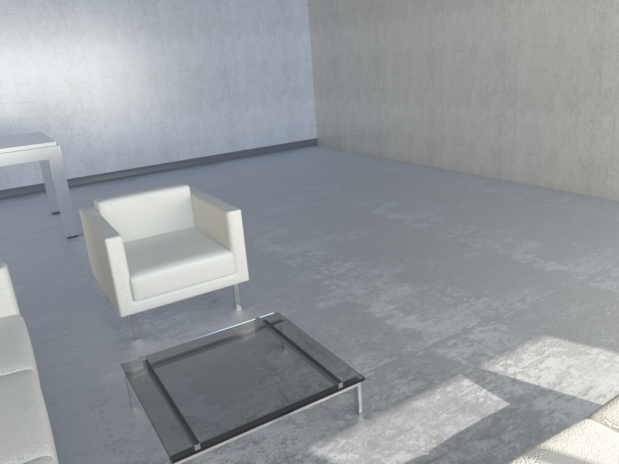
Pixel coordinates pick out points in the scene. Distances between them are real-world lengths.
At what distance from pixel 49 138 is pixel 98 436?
3.47 metres

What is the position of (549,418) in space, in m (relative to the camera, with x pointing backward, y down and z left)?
(-2.08, 0.72, -0.92)

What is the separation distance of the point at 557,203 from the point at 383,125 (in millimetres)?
2947

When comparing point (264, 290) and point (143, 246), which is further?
point (264, 290)

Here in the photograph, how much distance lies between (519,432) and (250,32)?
22.7 ft

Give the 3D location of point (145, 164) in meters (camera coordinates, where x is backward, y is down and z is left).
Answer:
(-7.37, -0.92, 2.24)

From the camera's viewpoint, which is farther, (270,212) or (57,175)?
(270,212)

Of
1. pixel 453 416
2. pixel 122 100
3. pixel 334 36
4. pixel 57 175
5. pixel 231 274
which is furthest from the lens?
pixel 334 36

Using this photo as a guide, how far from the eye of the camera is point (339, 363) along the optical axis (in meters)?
2.20

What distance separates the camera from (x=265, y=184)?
627cm

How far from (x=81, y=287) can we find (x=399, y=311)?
85.8 inches

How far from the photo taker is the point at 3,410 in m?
1.74

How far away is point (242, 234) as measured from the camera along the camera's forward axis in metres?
3.09

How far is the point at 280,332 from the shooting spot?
2.49m

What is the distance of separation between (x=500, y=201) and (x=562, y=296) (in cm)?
199

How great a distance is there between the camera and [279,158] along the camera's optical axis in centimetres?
786

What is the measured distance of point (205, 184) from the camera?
21.5ft

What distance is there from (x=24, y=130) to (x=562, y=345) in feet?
20.9

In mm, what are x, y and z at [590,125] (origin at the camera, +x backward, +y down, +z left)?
(-4734, -931, -2457)

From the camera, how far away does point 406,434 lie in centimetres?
205

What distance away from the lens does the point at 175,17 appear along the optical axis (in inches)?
280

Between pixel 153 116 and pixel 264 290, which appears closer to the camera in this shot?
pixel 264 290

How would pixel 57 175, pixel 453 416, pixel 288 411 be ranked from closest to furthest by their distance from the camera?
pixel 288 411 < pixel 453 416 < pixel 57 175
